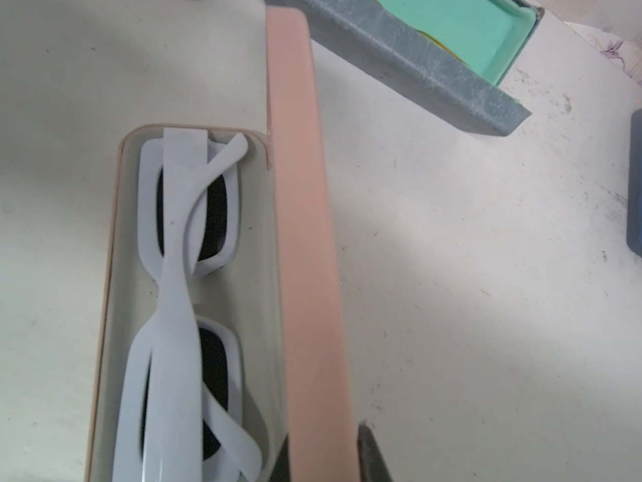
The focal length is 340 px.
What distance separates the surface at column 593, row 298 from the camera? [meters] 0.27
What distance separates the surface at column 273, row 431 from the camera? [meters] 0.15
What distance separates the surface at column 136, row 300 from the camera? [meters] 0.15
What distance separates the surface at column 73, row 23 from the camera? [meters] 0.18
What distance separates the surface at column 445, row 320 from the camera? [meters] 0.21
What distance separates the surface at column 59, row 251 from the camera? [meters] 0.15
